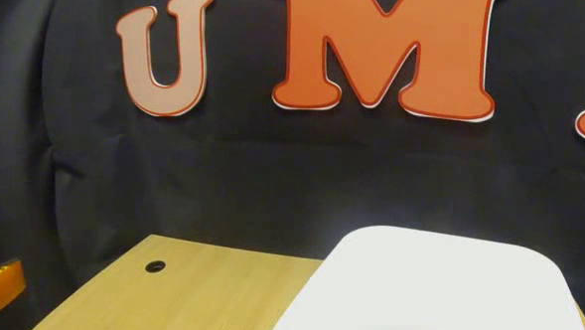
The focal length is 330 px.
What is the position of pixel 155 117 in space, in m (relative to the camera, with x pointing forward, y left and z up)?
(0.671, 0.300, 0.131)

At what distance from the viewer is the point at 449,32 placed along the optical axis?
40.0 cm

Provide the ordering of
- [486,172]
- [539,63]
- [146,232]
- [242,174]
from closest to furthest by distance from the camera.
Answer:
[539,63], [486,172], [242,174], [146,232]

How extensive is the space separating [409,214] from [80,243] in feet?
2.865

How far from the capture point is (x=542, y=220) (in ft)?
1.467

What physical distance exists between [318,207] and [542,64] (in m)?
0.479

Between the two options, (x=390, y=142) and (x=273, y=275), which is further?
(x=273, y=275)

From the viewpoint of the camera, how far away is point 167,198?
2.484 ft

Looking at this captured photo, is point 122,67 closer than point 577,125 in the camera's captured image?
No

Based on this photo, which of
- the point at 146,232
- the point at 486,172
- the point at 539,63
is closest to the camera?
the point at 539,63

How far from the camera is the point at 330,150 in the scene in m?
0.547

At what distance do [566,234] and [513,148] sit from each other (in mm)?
227

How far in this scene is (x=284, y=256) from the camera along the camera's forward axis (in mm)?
713

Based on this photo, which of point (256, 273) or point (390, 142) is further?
point (256, 273)

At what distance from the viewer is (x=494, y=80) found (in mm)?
407

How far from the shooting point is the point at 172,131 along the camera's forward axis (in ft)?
2.183

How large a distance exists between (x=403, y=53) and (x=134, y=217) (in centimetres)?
77.6

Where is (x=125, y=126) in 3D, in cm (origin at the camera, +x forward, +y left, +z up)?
(71.9, 40.4, 12.7)

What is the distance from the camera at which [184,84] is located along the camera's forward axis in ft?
1.985

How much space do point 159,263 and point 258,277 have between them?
26.2cm

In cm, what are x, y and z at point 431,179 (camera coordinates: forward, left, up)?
(49.9, -22.4, -2.0)

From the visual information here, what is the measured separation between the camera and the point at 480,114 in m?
0.430

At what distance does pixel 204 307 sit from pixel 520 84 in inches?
27.16
